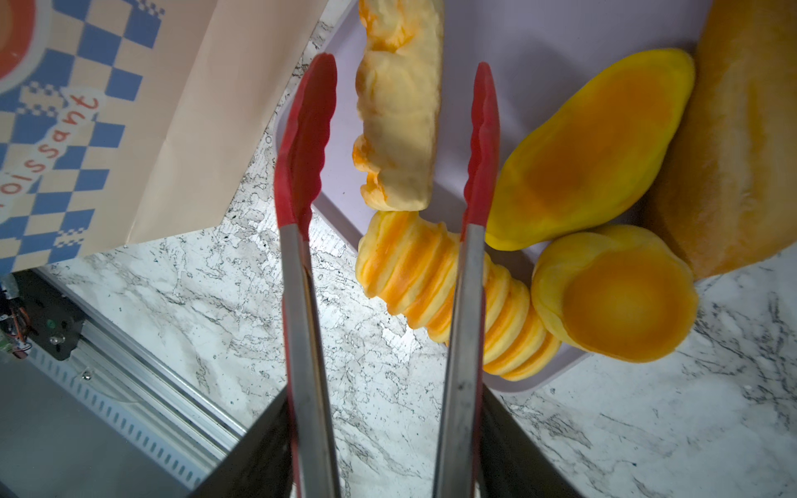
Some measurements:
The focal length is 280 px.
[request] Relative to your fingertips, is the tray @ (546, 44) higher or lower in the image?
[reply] higher
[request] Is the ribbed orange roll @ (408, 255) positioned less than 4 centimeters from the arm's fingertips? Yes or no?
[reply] no
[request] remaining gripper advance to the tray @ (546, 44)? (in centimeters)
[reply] 13.9 centimeters
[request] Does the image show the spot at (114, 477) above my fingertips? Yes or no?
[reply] no
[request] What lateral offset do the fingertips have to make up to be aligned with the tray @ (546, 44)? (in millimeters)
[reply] right 100 millimeters
